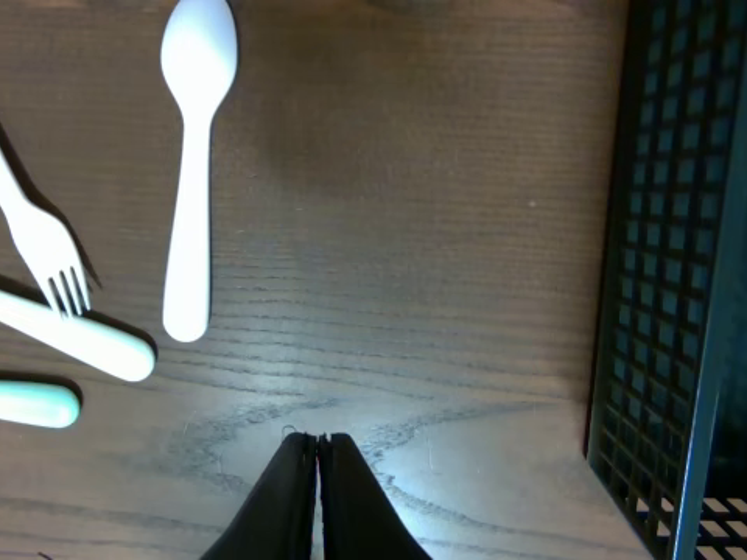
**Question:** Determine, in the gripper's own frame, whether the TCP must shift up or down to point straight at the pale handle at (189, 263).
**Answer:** Go down.

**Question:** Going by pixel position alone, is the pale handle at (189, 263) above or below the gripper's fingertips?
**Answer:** In the image, the pale handle at (189, 263) is above the gripper's fingertips.

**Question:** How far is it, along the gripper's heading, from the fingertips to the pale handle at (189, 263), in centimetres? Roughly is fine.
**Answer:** 15cm more.

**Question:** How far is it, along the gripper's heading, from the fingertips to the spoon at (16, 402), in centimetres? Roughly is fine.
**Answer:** 13cm more.

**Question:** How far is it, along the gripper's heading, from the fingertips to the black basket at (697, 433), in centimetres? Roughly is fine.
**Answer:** 5cm more.

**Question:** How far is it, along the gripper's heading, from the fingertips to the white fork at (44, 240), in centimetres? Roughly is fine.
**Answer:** 15cm more.

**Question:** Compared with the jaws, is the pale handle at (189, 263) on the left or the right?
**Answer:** It's left for the pale handle at (189, 263).

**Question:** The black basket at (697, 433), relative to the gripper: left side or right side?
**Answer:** Right, no doubt.

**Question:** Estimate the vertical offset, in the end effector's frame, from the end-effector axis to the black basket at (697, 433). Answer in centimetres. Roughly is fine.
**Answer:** Go 4cm down.

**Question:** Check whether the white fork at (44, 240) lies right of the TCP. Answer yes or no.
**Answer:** No.

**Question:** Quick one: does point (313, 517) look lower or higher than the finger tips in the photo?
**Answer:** Point (313, 517) is lower in the photo.

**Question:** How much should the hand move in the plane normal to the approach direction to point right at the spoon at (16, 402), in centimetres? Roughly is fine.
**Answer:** It's 15cm left and 9cm down in the gripper's frame.

